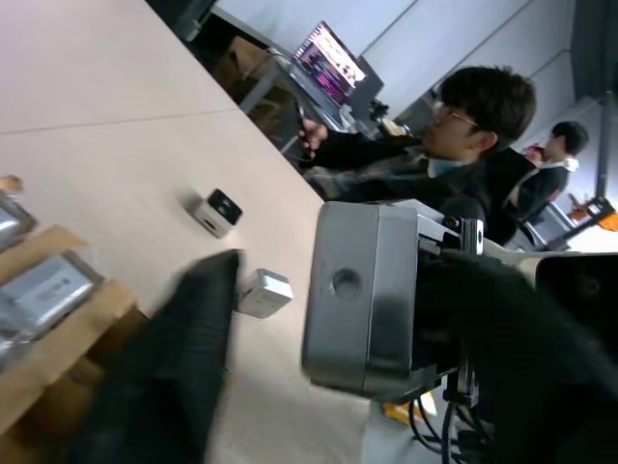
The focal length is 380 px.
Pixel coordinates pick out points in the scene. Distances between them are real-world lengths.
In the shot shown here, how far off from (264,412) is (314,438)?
53mm

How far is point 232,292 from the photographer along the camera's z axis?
96mm

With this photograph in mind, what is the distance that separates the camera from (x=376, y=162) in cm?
108.2

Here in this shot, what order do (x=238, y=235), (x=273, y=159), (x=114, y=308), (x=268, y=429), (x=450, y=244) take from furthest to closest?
(x=273, y=159), (x=238, y=235), (x=268, y=429), (x=114, y=308), (x=450, y=244)

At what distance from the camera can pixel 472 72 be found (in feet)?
2.980

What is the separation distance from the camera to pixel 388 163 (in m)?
1.051

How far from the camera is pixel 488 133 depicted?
0.919 meters

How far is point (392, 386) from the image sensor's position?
9.2 cm

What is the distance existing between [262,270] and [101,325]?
15.7cm

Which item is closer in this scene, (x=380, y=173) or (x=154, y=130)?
(x=154, y=130)

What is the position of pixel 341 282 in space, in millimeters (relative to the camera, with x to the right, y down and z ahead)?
(8, 12, 97)

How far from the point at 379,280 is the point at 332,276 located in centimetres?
1.2

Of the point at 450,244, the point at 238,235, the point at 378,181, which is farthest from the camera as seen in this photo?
the point at 378,181

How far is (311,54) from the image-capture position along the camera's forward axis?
147.1 cm

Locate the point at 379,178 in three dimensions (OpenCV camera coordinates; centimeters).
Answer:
(18.7, -14.8, 100.3)

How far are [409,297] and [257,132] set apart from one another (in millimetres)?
619

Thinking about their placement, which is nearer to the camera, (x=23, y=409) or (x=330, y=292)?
(x=330, y=292)

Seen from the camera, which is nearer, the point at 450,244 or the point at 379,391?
the point at 379,391

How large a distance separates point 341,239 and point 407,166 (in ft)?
3.149

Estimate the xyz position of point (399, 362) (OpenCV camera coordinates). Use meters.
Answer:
(0.022, 0.030, 0.091)

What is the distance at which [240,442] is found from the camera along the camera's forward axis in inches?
9.99

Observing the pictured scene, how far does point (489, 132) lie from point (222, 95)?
25.31 inches

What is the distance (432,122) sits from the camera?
979mm
